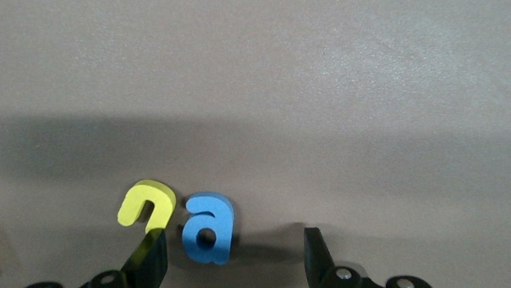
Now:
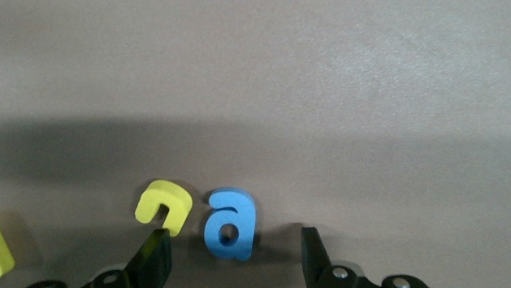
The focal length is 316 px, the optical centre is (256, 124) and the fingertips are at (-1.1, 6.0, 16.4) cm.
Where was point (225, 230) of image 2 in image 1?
[203, 234]
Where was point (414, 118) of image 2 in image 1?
[391, 122]
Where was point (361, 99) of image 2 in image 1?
[338, 103]
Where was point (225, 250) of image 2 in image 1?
[203, 255]
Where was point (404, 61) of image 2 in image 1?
[381, 65]
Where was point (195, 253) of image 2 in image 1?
[175, 257]
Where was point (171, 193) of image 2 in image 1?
[158, 189]
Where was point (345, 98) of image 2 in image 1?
[322, 102]
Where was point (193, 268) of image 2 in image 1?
[176, 271]
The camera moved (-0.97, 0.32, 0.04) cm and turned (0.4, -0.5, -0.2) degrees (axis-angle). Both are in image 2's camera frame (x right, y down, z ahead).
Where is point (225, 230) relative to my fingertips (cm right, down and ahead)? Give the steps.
Match in image 1: (203, 234)
Lens distortion: small
With the camera's turn undone = (203, 234) rotated by (-0.4, 0.5, 0.2) degrees = (205, 236)
Parallax in x = 205 - 225 = -20 px
Pixels from centre = 205 - 256 = -51 px
Depth = (focal length · move right - pixels from centre · move ahead) / parallax = (316 · (-0.97) - (-51) · 0.04) / (-20) = (-306.52 - (-2.04)) / (-20) = -304.48 / (-20) = 15.2 cm
Right of the camera = (x - centre x) · depth / focal length = (225 - 256) · 15.2 / 316 = -1.5 cm
Down from the camera = (y - centre y) · depth / focal length = (230 - 124) · 15.2 / 316 = 5.1 cm
Offset = (right, down, depth) - fingertips = (-1.5, 5.1, 15.2) - (-1.1, 6.0, 16.4) = (-0.4, -0.9, -1.2) cm
Between the fingers? yes
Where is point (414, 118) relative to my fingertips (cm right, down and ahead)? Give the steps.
Match in image 1: (391, 122)
Lens distortion: small
With the camera's turn undone = (391, 122) rotated by (-0.4, 0.5, 0.2) degrees = (394, 125)
Parallax in x = 394 - 414 = -20 px
Pixels from centre = 394 - 256 = 138 px
Depth = (focal length · move right - pixels from centre · move ahead) / parallax = (316 · (-0.97) - 138 · 0.04) / (-20) = (-306.52 - 5.52) / (-20) = -312.04 / (-20) = 15.6 cm
Right of the camera = (x - centre x) · depth / focal length = (414 - 256) · 15.6 / 316 = 7.8 cm
Down from the camera = (y - centre y) · depth / focal length = (118 - 124) · 15.6 / 316 = -0.3 cm
Offset = (right, down, depth) - fingertips = (7.8, -0.3, 15.6) - (-1.1, 6.0, 16.4) = (8.9, -6.3, -0.8) cm
Between the fingers? no
